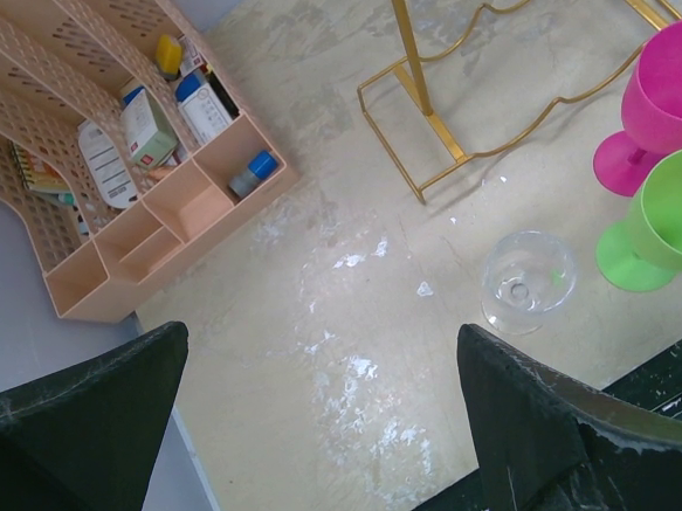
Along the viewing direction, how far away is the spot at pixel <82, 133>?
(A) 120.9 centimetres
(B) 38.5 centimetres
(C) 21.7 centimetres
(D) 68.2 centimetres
(D) 68.2 centimetres
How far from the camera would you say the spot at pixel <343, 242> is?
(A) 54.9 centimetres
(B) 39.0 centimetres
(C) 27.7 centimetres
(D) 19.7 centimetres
(A) 54.9 centimetres
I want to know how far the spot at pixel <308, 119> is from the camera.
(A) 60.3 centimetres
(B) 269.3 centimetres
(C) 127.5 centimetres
(A) 60.3 centimetres
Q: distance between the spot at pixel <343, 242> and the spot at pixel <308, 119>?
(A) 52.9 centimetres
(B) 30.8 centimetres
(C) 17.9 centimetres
(C) 17.9 centimetres
